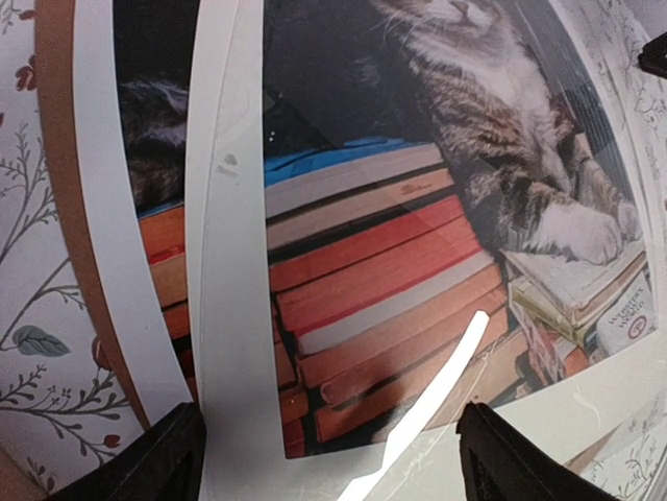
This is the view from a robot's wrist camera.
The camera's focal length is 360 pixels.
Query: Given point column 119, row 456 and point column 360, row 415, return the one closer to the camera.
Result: point column 119, row 456
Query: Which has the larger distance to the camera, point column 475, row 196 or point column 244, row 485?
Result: point column 475, row 196
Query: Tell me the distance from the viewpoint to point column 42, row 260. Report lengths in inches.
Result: 3.5
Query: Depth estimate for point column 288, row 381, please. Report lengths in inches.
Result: 4.2
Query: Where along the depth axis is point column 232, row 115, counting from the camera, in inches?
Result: 4.3
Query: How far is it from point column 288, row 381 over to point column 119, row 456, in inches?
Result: 2.2
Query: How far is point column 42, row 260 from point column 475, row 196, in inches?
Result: 6.2
